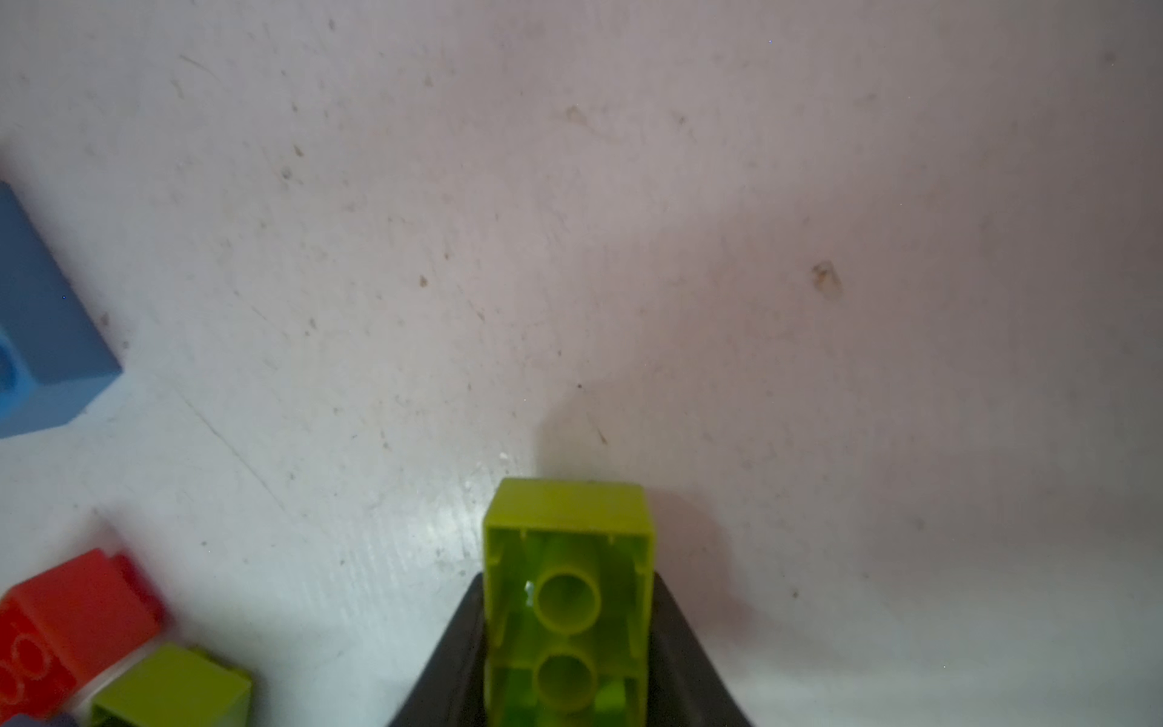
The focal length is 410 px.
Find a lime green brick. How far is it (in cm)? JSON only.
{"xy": [567, 534], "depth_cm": 7.9}
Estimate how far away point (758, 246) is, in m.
0.088
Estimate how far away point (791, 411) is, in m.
0.092
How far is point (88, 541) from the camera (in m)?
0.133
